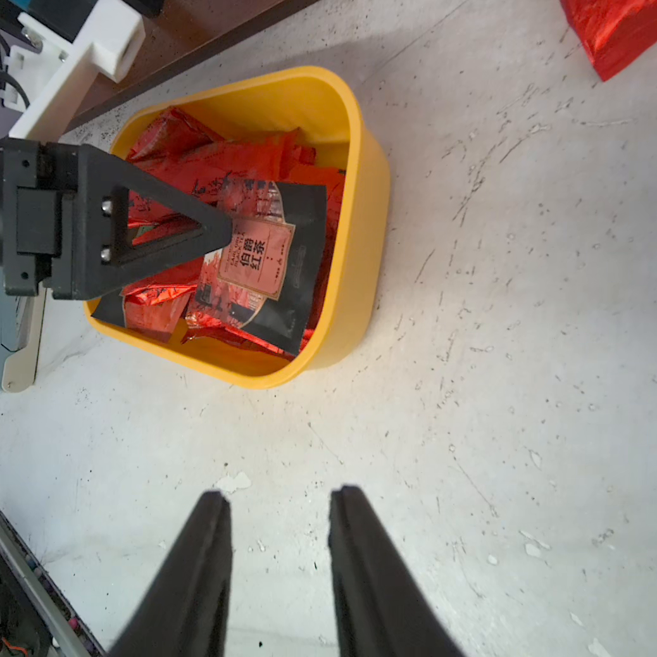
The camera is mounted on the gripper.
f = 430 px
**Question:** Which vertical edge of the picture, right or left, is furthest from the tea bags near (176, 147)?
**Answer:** right

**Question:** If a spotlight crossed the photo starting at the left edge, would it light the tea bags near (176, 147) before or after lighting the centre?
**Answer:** before

